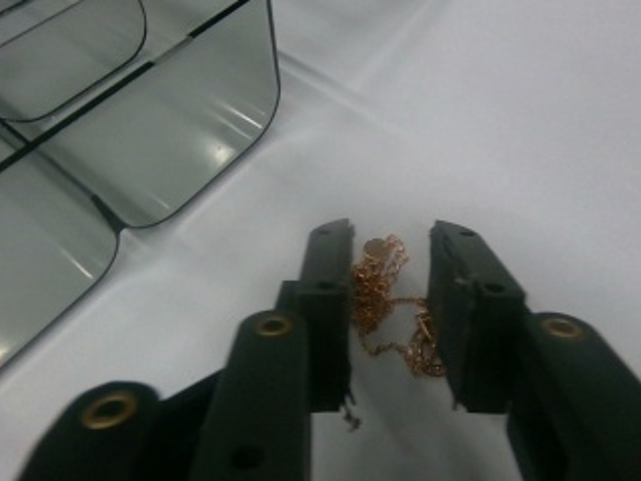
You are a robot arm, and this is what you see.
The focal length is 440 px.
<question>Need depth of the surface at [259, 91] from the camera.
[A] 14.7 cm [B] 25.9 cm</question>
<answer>[A]</answer>
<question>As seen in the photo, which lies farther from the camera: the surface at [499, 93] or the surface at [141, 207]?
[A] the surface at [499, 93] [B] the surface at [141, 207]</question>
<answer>[A]</answer>
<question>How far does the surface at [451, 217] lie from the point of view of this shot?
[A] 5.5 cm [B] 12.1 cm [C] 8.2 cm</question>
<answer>[B]</answer>
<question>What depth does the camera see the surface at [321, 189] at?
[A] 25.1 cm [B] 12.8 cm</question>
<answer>[B]</answer>
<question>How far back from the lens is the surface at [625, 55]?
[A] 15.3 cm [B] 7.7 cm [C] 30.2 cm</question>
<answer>[A]</answer>
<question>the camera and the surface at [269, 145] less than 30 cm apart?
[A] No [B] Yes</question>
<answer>[B]</answer>
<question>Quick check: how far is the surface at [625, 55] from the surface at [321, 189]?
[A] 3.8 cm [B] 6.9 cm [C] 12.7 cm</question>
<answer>[C]</answer>
